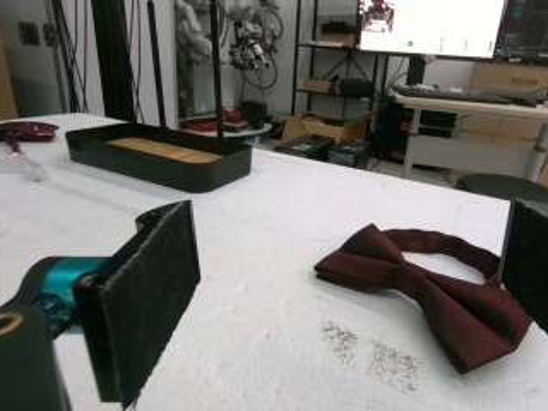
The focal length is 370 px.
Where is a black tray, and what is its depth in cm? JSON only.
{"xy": [196, 177], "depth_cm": 34.9}
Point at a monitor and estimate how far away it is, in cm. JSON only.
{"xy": [447, 29], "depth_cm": 157.1}
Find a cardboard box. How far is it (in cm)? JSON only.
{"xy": [303, 124], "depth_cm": 273.4}
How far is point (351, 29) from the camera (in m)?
2.880
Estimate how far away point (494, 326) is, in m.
0.182
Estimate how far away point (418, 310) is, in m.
0.213
